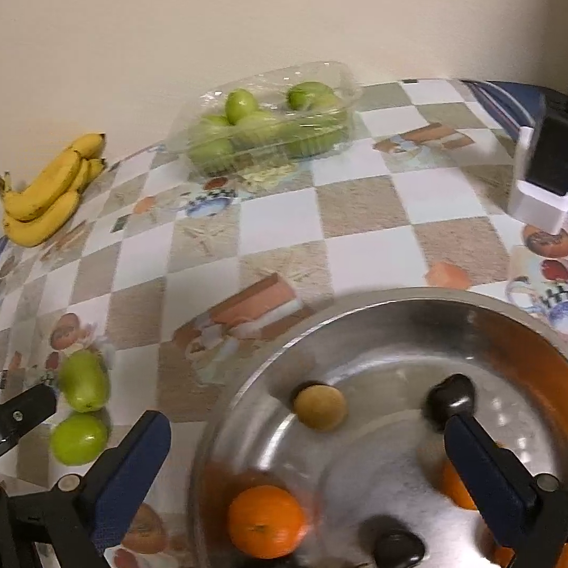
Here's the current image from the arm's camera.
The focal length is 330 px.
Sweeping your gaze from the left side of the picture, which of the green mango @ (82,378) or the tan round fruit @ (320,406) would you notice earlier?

the green mango

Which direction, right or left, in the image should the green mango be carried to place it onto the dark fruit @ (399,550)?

right

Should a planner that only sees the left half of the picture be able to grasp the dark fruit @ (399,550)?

no

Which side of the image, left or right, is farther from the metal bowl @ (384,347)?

left

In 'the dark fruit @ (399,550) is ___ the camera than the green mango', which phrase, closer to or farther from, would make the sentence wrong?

farther from

